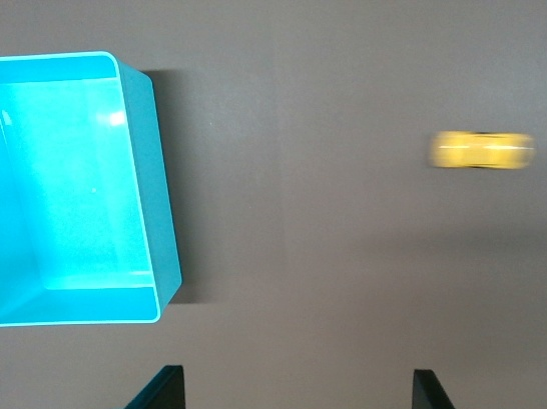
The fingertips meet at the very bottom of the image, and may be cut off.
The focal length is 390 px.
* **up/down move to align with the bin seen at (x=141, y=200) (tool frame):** up 88mm
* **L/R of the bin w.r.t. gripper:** left
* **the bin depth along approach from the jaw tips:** 310mm
